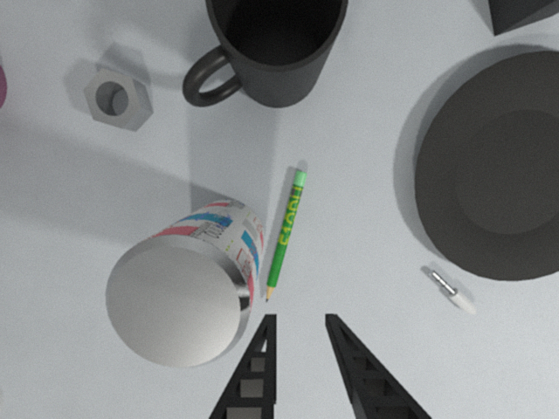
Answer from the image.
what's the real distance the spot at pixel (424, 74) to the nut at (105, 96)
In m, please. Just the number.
0.258
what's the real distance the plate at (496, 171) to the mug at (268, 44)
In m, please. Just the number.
0.218
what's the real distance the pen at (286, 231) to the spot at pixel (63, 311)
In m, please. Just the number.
0.227
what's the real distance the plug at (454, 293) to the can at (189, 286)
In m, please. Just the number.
0.238
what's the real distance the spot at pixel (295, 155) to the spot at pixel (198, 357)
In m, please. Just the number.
0.162
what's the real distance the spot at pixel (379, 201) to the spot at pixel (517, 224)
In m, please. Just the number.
0.124
